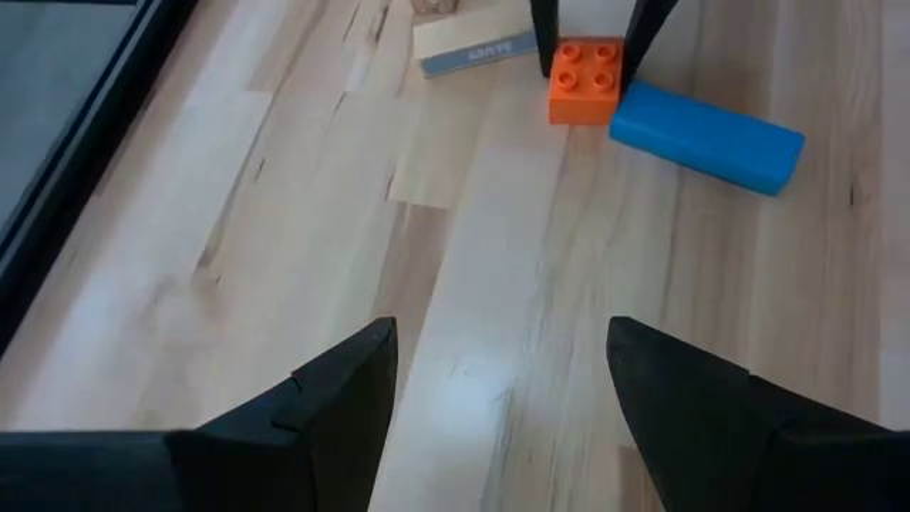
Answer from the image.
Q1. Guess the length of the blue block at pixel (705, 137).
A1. 3 inches.

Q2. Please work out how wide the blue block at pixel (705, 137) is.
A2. 1 inch.

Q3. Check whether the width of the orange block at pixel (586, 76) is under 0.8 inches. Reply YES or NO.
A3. NO.

